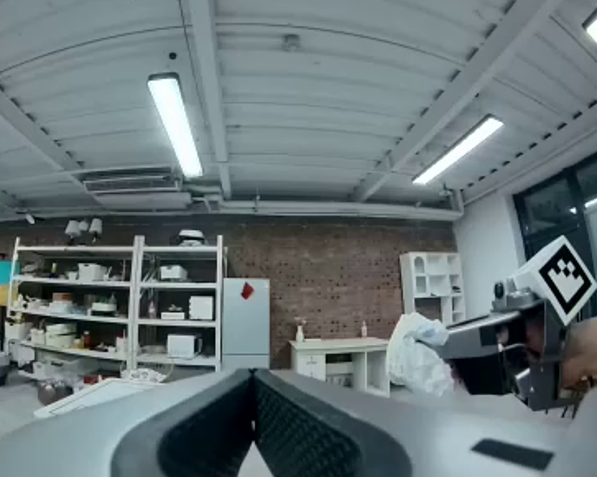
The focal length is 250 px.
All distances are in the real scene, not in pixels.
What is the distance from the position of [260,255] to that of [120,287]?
1950mm

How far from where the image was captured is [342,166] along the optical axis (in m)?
3.08

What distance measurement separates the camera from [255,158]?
2810 millimetres

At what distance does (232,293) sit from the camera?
8.640ft

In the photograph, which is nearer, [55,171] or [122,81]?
[122,81]

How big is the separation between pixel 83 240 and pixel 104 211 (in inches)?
27.24

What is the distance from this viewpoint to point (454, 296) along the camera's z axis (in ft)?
11.97

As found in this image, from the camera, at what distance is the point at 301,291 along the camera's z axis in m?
3.43

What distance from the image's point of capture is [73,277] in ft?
7.46

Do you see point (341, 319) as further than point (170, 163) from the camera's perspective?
Yes

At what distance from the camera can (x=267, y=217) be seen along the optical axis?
361.0 cm

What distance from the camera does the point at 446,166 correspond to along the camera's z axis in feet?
7.92

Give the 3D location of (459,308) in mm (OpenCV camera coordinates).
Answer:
(2549, 1045, 3609)

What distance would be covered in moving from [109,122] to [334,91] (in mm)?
2094

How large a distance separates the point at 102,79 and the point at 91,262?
8.672 feet

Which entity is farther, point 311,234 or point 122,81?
point 311,234

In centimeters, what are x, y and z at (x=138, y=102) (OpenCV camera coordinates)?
(-132.5, -121.5, 172.7)

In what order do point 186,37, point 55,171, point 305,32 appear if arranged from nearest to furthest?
point 186,37 → point 305,32 → point 55,171

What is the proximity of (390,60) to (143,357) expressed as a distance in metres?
3.65

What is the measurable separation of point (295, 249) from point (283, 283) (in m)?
0.52

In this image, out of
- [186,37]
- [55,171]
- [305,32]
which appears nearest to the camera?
[186,37]

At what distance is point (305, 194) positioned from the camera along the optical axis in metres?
3.89

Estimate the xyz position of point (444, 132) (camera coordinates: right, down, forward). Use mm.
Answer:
(1607, -1137, 2500)
